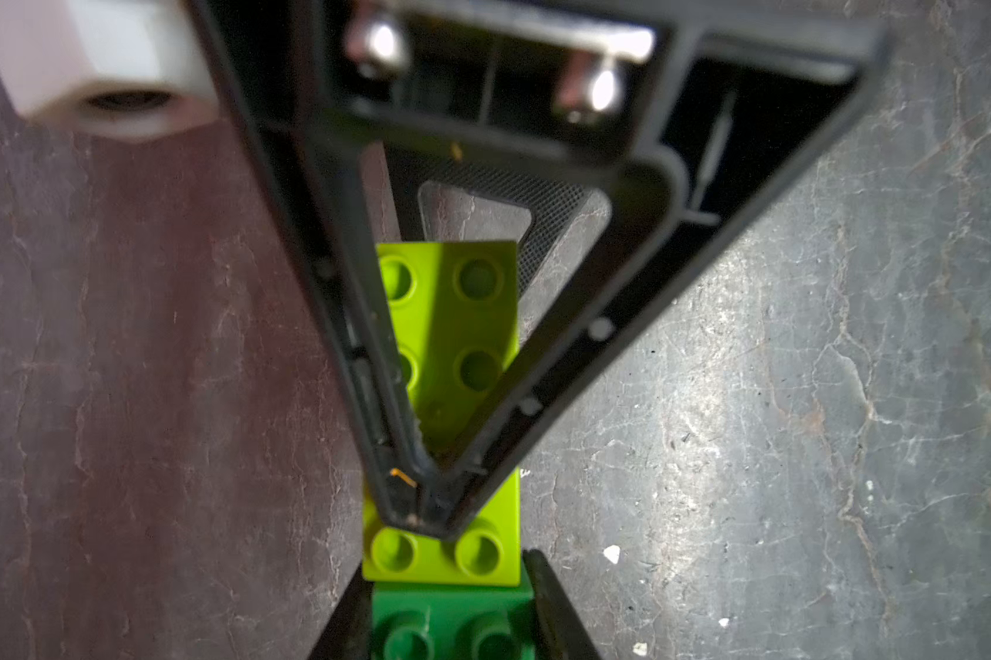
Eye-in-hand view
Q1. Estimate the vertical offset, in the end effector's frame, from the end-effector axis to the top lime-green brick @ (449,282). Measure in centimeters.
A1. Up by 6.1 centimeters.

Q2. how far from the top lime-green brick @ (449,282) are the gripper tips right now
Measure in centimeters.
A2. ~6.5 centimeters.

